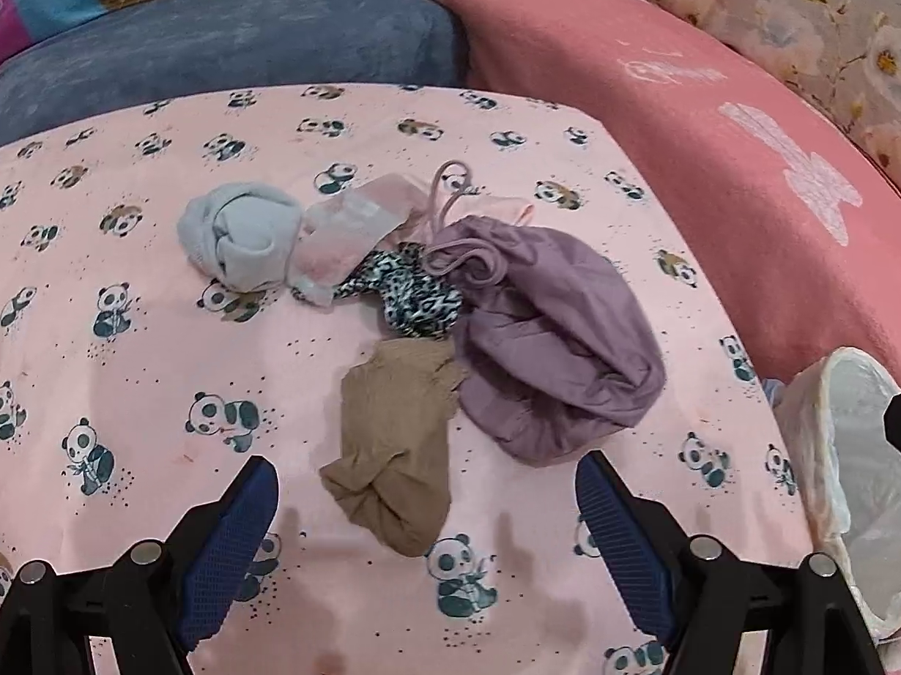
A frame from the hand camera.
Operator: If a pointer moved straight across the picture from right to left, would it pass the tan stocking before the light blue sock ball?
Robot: Yes.
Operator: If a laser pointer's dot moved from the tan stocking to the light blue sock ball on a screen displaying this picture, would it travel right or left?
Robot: Left.
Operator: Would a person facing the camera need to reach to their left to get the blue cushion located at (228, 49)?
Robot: No.
